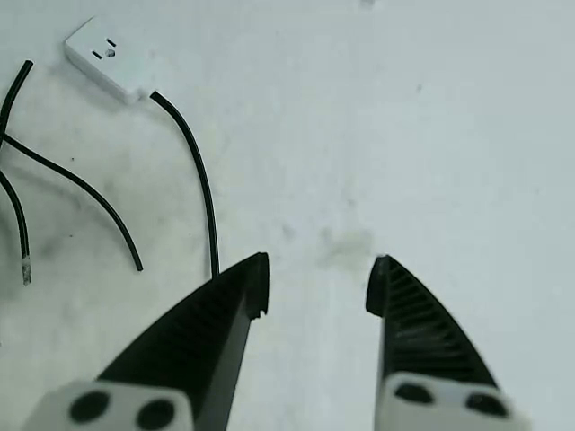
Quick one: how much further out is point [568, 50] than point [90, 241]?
Roughly 134 mm.
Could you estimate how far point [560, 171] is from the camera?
Roughly 335 mm.
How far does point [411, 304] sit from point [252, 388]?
Roughly 164 mm.
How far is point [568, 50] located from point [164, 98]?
Roughly 365 mm.
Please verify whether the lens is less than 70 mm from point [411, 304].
No.
